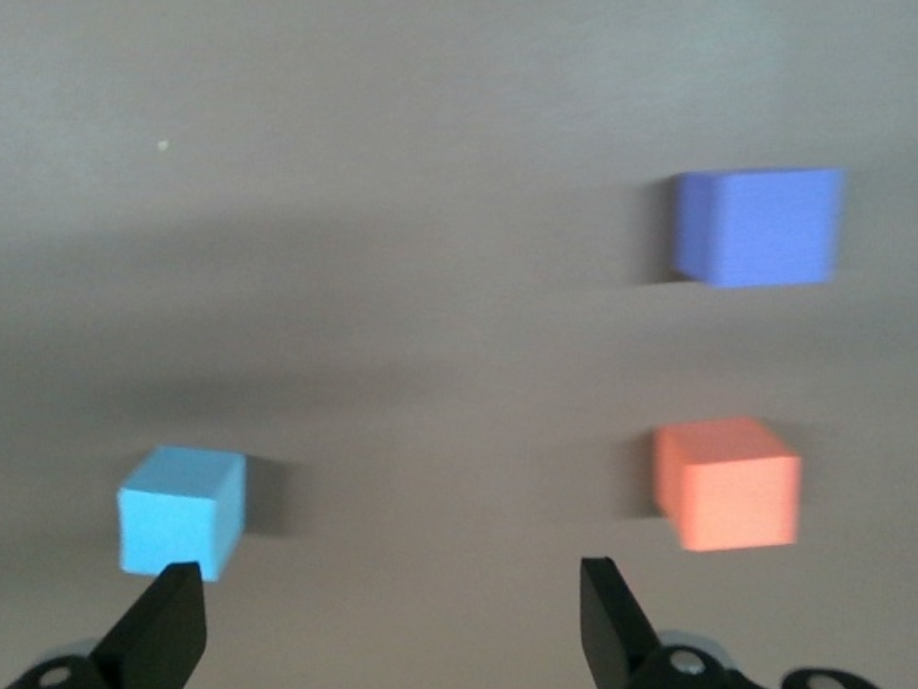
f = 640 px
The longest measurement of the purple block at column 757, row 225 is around nine centimetres.
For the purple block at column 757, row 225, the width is six centimetres.
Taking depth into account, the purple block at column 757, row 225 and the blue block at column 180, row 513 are thirty-seven centimetres apart.
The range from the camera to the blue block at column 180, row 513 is thirty-nine centimetres.
